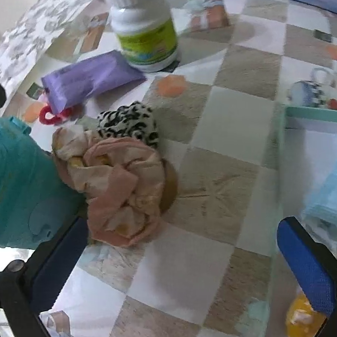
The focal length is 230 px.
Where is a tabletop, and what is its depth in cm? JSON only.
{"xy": [237, 163], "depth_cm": 18.0}
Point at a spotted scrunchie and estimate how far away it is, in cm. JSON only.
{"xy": [130, 123], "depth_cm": 16.7}
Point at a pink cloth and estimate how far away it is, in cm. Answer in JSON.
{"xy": [120, 189], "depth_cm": 13.9}
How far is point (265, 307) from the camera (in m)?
0.130
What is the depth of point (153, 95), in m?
0.222
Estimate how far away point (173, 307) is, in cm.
14.0
